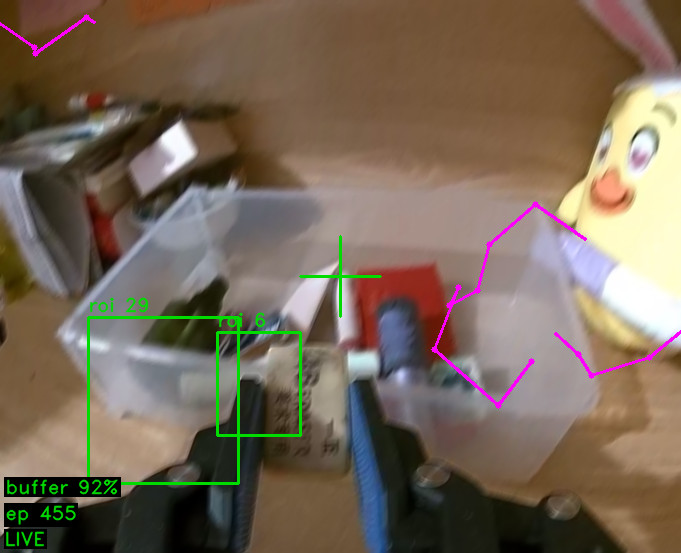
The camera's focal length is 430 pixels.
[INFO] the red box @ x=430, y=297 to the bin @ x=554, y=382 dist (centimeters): 10
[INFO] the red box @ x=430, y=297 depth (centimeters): 27
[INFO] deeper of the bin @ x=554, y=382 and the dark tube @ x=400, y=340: dark tube
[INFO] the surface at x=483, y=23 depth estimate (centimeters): 27
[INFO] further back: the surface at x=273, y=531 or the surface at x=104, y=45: surface at x=104, y=45
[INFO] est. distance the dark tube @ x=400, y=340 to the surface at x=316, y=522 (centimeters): 10
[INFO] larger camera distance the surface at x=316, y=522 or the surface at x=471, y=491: surface at x=316, y=522
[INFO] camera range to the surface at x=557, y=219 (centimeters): 34
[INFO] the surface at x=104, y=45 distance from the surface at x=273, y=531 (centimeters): 45
